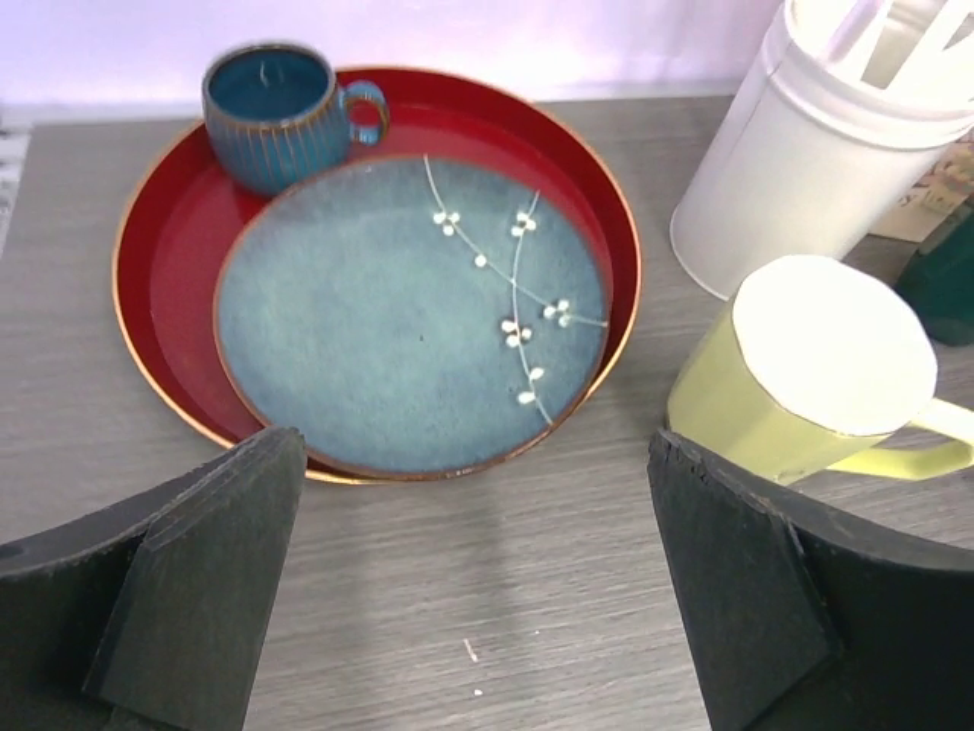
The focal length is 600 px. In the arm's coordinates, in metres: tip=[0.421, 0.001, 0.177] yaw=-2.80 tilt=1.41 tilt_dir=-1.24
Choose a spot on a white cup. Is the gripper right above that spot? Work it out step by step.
White cup: at (813, 153)
Where the gripper would land: (456, 574)
Offset right in the image ≈ 0.163 m
Offset up in the image ≈ 0.168 m
Image right, in the arm's axes = (cos(yaw), sin(yaw)) = (cos(-2.80), sin(-2.80)) = (-0.942, -0.335)
Image up, in the arm's axes = (-sin(yaw), cos(yaw)) = (0.335, -0.942)
Move = offset right × image right + offset up × image up = 0.163 × (-0.942, -0.335) + 0.168 × (0.335, -0.942) = (-0.097, -0.213) m
Goal = tip + move = (0.421, 0.001) + (-0.097, -0.213) = (0.324, -0.212) m
Distance to move = √((-0.097)² + (-0.213)²) = 0.234 m
Lined up (within 0.02 m)? 0.234 ≥ 0.02, so no
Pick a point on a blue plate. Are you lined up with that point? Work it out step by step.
Blue plate: at (381, 331)
Where the gripper would land: (456, 574)
Offset right in the image ≈ -0.043 m
Offset up in the image ≈ 0.126 m
Image right, in the arm's axes = (cos(yaw), sin(yaw)) = (cos(-2.80), sin(-2.80)) = (-0.942, -0.335)
Image up, in the arm's axes = (-sin(yaw), cos(yaw)) = (0.335, -0.942)
Move = offset right × image right + offset up × image up = -0.043 × (-0.942, -0.335) + 0.126 × (0.335, -0.942) = (0.083, -0.104) m
Goal = tip + move = (0.421, 0.001) + (0.083, -0.104) = (0.504, -0.103) m
Distance to move = √(0.083² + (-0.104)²) = 0.133 m
Lined up (within 0.02 m)? 0.133 ≥ 0.02, so no
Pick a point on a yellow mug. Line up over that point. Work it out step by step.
Yellow mug: at (813, 366)
Where the gripper would land: (456, 574)
Offset right in the image ≈ 0.136 m
Offset up in the image ≈ 0.058 m
Image right, in the arm's axes = (cos(yaw), sin(yaw)) = (cos(-2.80), sin(-2.80)) = (-0.942, -0.335)
Image up, in the arm's axes = (-sin(yaw), cos(yaw)) = (0.335, -0.942)
Move = offset right × image right + offset up × image up = 0.136 × (-0.942, -0.335) + 0.058 × (0.335, -0.942) = (-0.109, -0.100) m
Goal = tip + move = (0.421, 0.001) + (-0.109, -0.100) = (0.312, -0.099) m
Distance to move = √((-0.109)² + (-0.100)²) = 0.148 m
Lined up already (within 0.02 m)? 0.148 ≥ 0.02, so no
